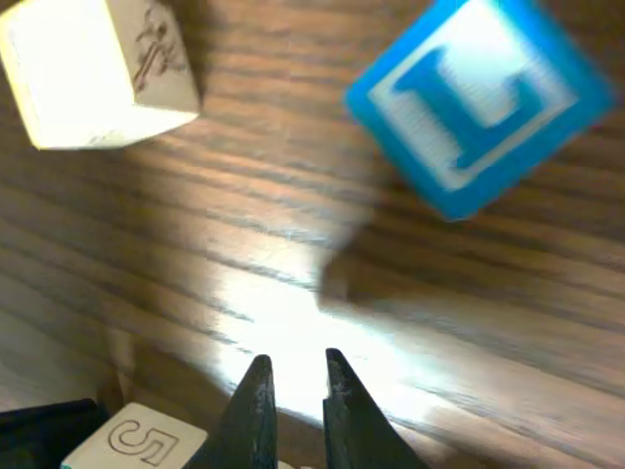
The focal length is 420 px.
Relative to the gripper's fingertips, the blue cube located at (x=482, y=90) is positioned three centimetres to the right, six centimetres up and zero centimetres back.
